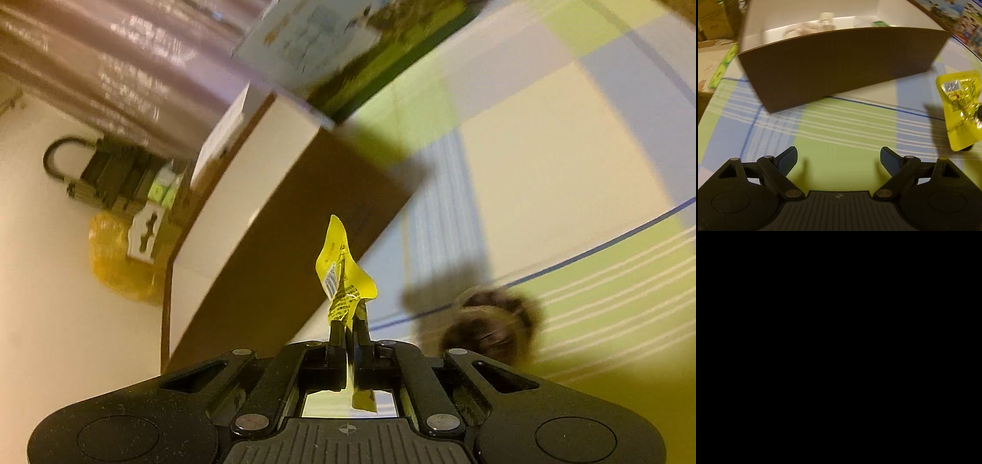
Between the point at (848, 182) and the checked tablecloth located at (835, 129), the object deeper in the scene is the checked tablecloth located at (835, 129).
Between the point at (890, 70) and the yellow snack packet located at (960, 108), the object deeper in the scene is the point at (890, 70).
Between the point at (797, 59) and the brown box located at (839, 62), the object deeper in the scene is the brown box located at (839, 62).
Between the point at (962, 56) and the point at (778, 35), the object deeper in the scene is the point at (962, 56).
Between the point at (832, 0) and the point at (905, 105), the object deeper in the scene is the point at (832, 0).
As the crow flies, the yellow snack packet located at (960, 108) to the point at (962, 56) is 36.3 centimetres.
